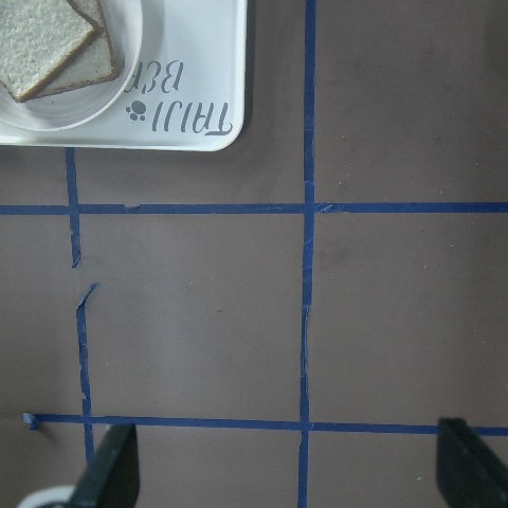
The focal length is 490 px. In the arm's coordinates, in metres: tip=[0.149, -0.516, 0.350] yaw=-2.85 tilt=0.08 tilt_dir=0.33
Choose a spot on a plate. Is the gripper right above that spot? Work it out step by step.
Plate: pixel (66, 110)
Spot straight below the gripper: (286, 270)
Gap right in the picture ≈ -0.220 m
Gap up in the picture ≈ 0.168 m
Picture right, in the arm's axes = (cos(yaw), sin(yaw)) = (cos(-2.85), sin(-2.85)) = (-0.958, -0.287)
Picture up, in the arm's axes = (-sin(yaw), cos(yaw)) = (0.287, -0.958)
Move = gap right × picture right + gap up × picture up = -0.220 × (-0.958, -0.287) + 0.168 × (0.287, -0.958) = (0.259, -0.098) m
Goal = tip + move = (0.149, -0.516) + (0.259, -0.098) = (0.408, -0.614) m
Distance to move = √(0.259² + (-0.098)²) = 0.277 m
Lined up (within 0.02 m)? 0.277 ≥ 0.02, so no
